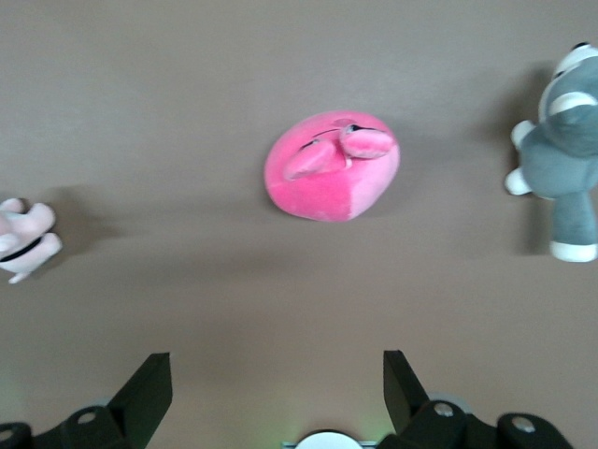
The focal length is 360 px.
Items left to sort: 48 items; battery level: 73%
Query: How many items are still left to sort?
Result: There are 48 items left to sort.
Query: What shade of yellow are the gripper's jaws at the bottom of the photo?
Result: They aren't yellow; they're black.
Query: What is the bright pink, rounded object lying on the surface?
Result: A plush toy
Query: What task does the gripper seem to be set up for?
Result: Probably picking up soft toys
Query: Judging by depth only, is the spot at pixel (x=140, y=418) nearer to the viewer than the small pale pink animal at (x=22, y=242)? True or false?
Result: True
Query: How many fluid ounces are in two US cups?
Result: Two US cups hold 16 US fluid ounces.
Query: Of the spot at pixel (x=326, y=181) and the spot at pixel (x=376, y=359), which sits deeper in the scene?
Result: The spot at pixel (x=376, y=359)
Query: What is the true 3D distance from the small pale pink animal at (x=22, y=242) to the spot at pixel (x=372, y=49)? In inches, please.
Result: 24.2 inches
